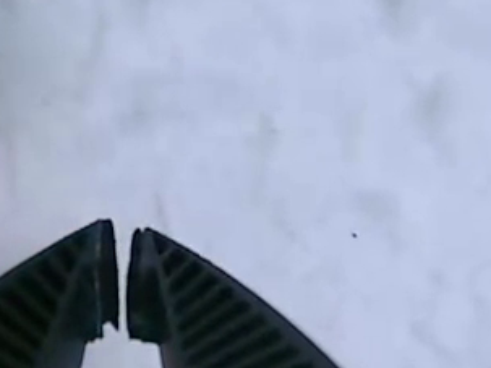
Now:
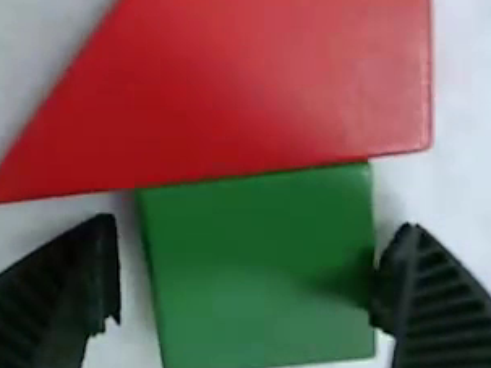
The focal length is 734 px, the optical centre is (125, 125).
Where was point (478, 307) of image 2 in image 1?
on the gripper
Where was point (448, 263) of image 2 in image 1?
on the gripper
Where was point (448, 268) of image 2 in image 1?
on the gripper
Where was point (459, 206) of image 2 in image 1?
out of view
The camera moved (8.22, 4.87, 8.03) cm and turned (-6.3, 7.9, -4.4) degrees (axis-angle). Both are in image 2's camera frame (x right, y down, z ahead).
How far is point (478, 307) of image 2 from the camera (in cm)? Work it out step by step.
In image 1: it moves with the camera, so can't triangulate
Depth by eye ≈ 9.4 cm
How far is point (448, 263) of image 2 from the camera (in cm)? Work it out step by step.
In image 1: it moves with the camera, so can't triangulate
Depth by eye ≈ 10.2 cm
